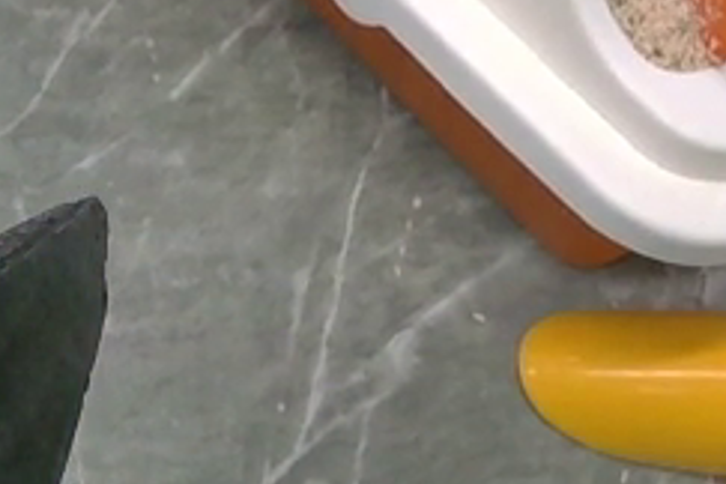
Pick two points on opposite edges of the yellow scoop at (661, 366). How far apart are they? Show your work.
Real span ≈ 5.5 cm
Endpoints: (661, 312), (661, 467)
Span in pixels = 467 − 312 = 155 px
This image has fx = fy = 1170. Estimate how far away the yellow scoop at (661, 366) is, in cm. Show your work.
Depth = focal length × real span ÷ span in pixels = 1170 × 5.5 ÷ 155 = 41.5 cm
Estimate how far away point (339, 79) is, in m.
0.474
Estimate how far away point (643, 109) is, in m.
0.349
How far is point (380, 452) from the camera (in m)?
0.401
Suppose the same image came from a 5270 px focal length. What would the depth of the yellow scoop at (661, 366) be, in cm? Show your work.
Depth = focal length × real span ÷ span in pixels = 5270 × 5.5 ÷ 155 = 187.0 cm
